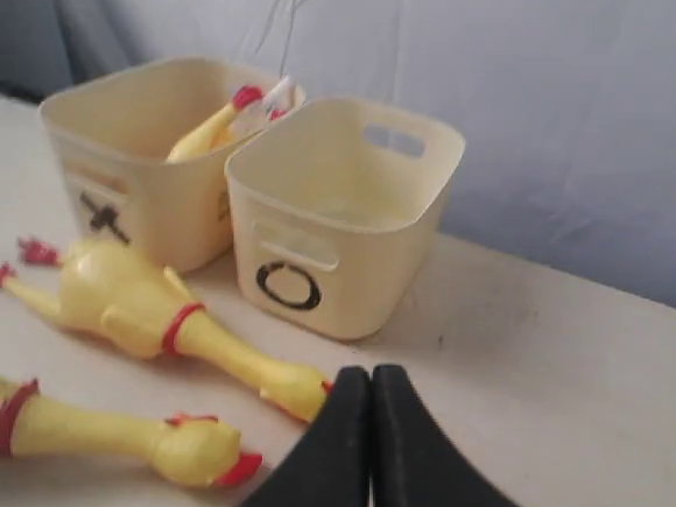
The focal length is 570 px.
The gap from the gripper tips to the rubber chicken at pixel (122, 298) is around 15.5 inches.
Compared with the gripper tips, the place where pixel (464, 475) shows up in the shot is lower.
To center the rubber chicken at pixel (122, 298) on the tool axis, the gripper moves 7.7 inches to the left and 4.8 inches down.
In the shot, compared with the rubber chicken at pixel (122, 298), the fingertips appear lower.
